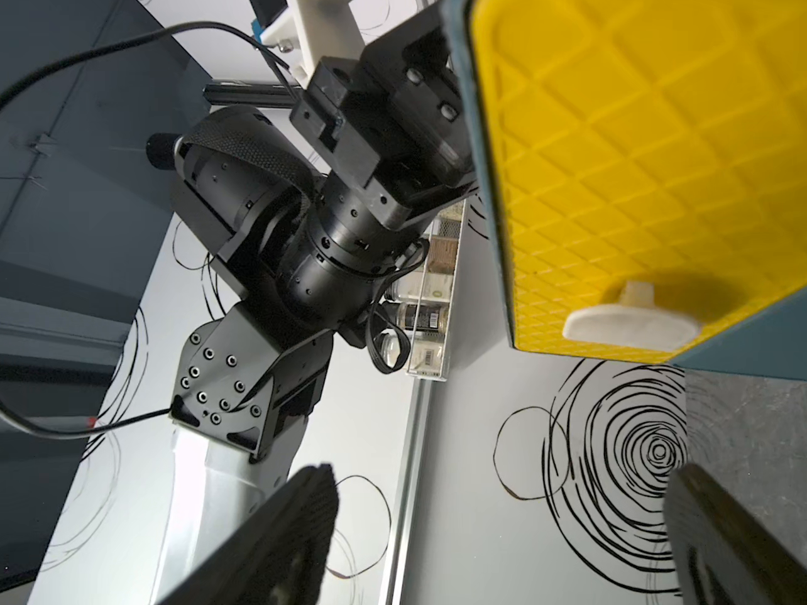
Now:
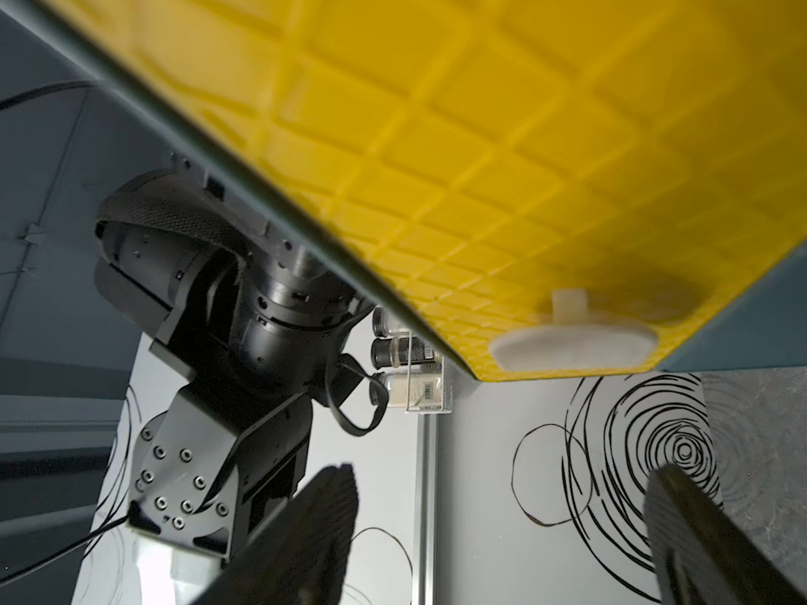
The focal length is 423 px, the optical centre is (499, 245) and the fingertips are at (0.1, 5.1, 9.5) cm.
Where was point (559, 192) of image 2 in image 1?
[678, 218]
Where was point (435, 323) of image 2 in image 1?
[518, 292]
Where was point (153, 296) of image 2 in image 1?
[220, 218]
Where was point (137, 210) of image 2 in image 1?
[225, 140]
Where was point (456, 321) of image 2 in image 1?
[535, 293]
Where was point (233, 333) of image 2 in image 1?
[284, 264]
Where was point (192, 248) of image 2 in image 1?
[264, 183]
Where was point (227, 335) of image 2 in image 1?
[277, 265]
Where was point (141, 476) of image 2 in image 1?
[188, 372]
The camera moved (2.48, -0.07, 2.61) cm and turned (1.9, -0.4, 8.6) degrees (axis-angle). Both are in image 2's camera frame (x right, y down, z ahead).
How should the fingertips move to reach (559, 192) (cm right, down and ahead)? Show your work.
Same point in image 1: (678, 218)
Lens distortion: small
With the camera's turn undone = (678, 218) rotated by (-1.9, 0.4, -8.6) degrees = (676, 205)
Disparity in x = 676 − 559 = 117 px
Pixels from centre = 676 − 499 = 177 px
Depth = (focal length × move right − pixels from centre × move ahead) / disparity = (423 × 2.48 − 177 × 2.61) / 117 = (1049.04 − 461.97) / 117 = 587.07 / 117 = 5.0 cm
Right of the camera = (x − centre x) × depth / focal length = (559 − 499) × 5.0 / 423 = 0.7 cm
Down from the camera = (y − centre y) × depth / focal length = (192 − 245) × 5.0 / 423 = -0.6 cm
From the fingertips = (right, down, depth) − fingertips = (0.7, -0.6, 5.0) − (0.1, 5.1, 9.5) = (0.6, -5.7, -4.5) cm
Would the fingertips close on that exact spot? no
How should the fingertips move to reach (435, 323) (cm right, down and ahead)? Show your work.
Same point in image 1: (518, 292)
Lens distortion: small
With the camera's turn undone = (518, 292) rotated by (-1.9, 0.4, -8.6) degrees = (529, 303)
Disparity in x = 529 − 435 = 94 px
Pixels from centre = 529 − 499 = 30 px
Depth = (focal length × move right − pixels from centre × move ahead) / disparity = (423 × 2.48 − 30 × 2.61) / 94 = (1049.04 − 78.3) / 94 = 970.74 / 94 = 10.3 cm
Right of the camera = (x − centre x) × depth / focal length = (435 − 499) × 10.3 / 423 = -1.6 cm
Down from the camera = (y − centre y) × depth / focal length = (323 − 245) × 10.3 / 423 = 1.9 cm
From the fingertips = (right, down, depth) − fingertips = (-1.6, 1.9, 10.3) − (0.1, 5.1, 9.5) = (-1.7, -3.2, 0.8) cm
Would the fingertips close on that exact spot? no
